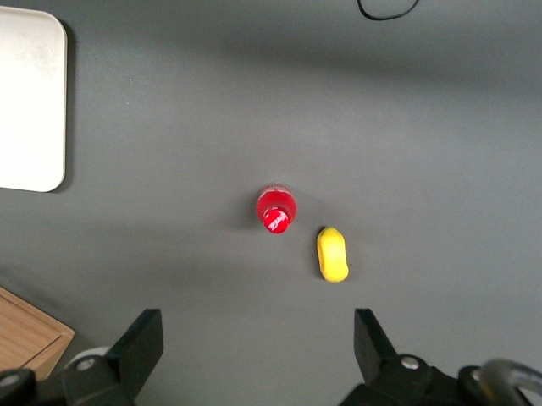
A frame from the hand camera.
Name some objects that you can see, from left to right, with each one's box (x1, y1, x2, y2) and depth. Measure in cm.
- white tray: [0, 6, 67, 192], 49.1 cm
- wooden box: [0, 288, 75, 380], 49.7 cm
- red bottle: [257, 184, 297, 233], 36.7 cm

